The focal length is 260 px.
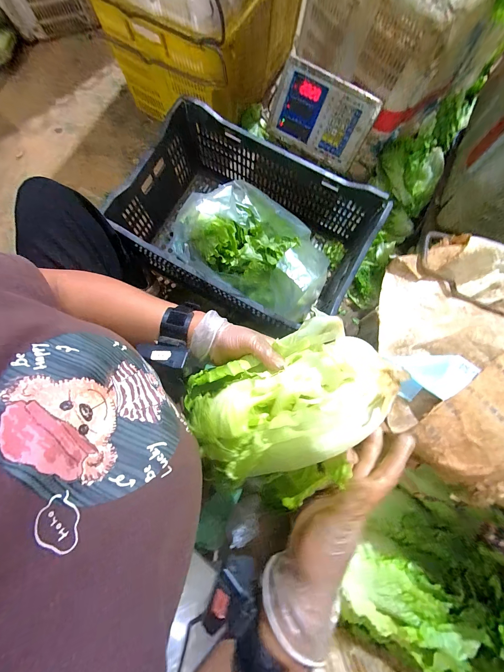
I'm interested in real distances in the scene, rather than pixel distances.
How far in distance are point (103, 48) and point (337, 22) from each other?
0.961 meters

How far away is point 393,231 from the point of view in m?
0.896

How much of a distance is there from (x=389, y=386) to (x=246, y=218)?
57.3 cm

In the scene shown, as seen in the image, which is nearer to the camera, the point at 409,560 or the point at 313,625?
the point at 313,625

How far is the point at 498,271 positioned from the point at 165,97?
1074 mm

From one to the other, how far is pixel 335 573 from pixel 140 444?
0.600ft

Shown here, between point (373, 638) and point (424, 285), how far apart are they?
0.537m

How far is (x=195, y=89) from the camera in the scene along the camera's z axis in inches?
30.56

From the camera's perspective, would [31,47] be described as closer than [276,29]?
No

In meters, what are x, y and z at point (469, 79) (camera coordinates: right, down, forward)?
(0.773, -0.912, 0.926)

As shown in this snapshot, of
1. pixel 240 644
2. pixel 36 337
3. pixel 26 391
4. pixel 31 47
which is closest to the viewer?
pixel 26 391

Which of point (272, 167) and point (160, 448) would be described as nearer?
point (160, 448)

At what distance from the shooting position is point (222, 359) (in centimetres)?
33.1

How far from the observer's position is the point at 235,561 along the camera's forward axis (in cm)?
24.7

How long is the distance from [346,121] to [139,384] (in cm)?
74.2

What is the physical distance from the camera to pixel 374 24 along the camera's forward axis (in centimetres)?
63.9

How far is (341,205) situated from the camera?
709 millimetres

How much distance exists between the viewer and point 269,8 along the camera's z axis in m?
0.770

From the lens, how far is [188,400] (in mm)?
320

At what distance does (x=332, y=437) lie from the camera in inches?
8.94

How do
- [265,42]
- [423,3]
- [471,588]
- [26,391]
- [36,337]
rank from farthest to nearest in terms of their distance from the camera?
[265,42] > [423,3] > [471,588] > [36,337] > [26,391]

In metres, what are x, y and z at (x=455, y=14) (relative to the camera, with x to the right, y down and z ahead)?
(0.457, -0.722, 0.584)

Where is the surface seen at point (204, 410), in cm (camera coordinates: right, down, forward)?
(-5.0, 7.8, 27.2)
